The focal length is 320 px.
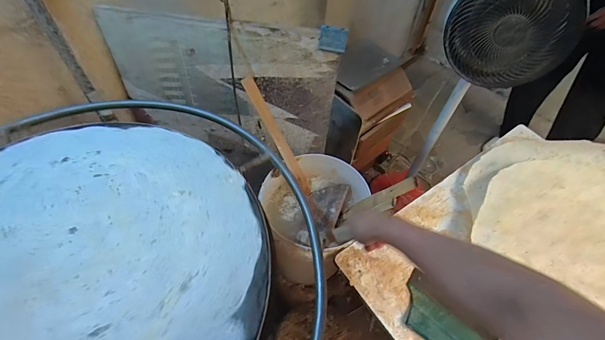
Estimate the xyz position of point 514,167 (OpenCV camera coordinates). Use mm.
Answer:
(566, -6, 843)

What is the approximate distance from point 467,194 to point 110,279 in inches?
31.74

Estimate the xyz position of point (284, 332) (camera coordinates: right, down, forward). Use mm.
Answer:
(-59, 521, 1013)

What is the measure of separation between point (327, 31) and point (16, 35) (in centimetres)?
68.8

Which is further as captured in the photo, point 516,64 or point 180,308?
point 516,64

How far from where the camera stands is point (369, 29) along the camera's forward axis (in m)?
1.721

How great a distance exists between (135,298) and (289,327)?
26.16 inches

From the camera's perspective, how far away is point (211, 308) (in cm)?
47.4

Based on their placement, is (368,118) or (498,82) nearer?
(498,82)

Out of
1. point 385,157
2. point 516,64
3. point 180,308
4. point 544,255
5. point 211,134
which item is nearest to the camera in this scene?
point 180,308

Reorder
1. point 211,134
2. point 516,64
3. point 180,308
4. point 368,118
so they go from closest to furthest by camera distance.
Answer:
point 180,308, point 516,64, point 211,134, point 368,118

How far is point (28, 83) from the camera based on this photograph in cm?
75.3

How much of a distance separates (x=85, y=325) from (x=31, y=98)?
625mm

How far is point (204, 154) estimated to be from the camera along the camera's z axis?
64.2cm

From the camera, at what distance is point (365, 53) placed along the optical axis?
1363mm

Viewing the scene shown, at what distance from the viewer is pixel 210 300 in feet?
1.576

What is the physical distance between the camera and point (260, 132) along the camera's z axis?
1017 millimetres

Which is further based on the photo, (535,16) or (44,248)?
(535,16)

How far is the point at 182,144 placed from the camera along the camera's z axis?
2.143 ft

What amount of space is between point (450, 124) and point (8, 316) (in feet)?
6.822

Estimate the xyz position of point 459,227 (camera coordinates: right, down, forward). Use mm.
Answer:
(392, 143, 792)

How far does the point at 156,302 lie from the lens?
1.551ft

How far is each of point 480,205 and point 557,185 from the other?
249 mm
